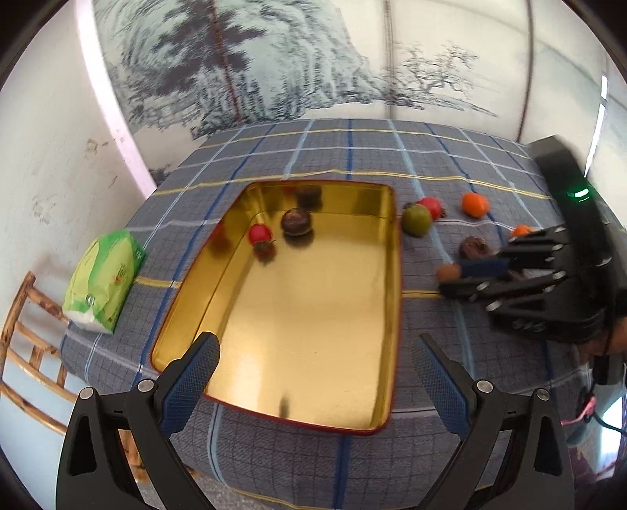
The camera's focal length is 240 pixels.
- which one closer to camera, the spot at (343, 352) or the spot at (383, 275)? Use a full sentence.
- Between the spot at (343, 352) and the spot at (383, 275), the one more in the foreground is the spot at (343, 352).
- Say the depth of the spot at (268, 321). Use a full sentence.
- The range from the camera to the spot at (268, 321) is 214 mm.
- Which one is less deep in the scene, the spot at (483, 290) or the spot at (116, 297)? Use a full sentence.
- The spot at (483, 290) and the spot at (116, 297) differ in depth, and the closer of them is the spot at (483, 290).
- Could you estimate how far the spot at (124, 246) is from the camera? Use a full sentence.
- The spot at (124, 246) has a depth from the camera of 246 mm.
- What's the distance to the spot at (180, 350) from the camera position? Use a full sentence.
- Along the camera's viewing axis, the spot at (180, 350) is 181 mm out.
